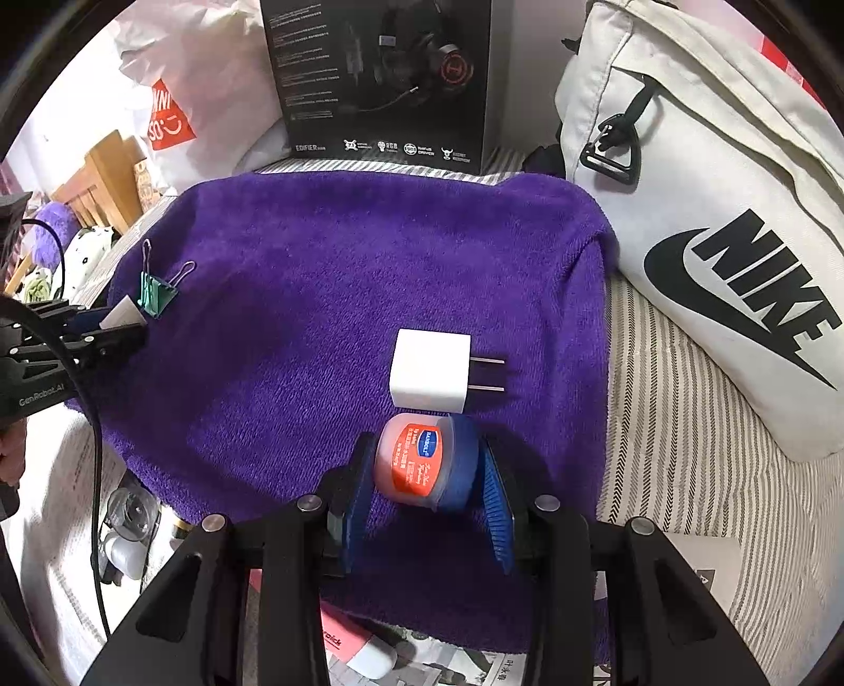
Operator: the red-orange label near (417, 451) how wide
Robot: 1.6 centimeters.
